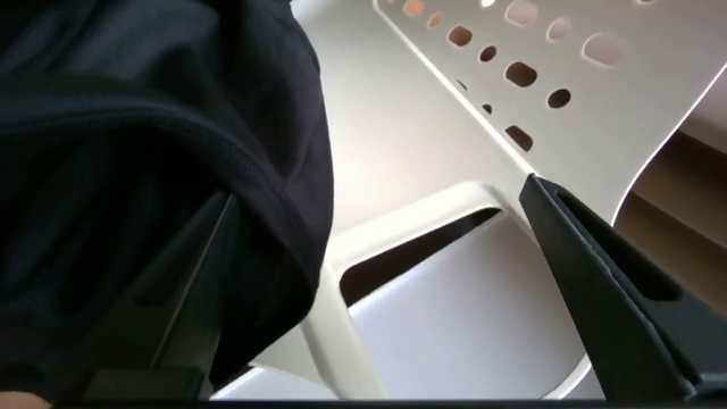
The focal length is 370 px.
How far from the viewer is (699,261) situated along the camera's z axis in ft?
1.019

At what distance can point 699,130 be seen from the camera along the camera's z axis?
0.274 m

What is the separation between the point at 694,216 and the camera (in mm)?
298

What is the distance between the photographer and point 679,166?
295 millimetres

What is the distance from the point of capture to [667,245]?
0.329 metres

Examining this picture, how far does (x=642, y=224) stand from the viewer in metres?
0.343
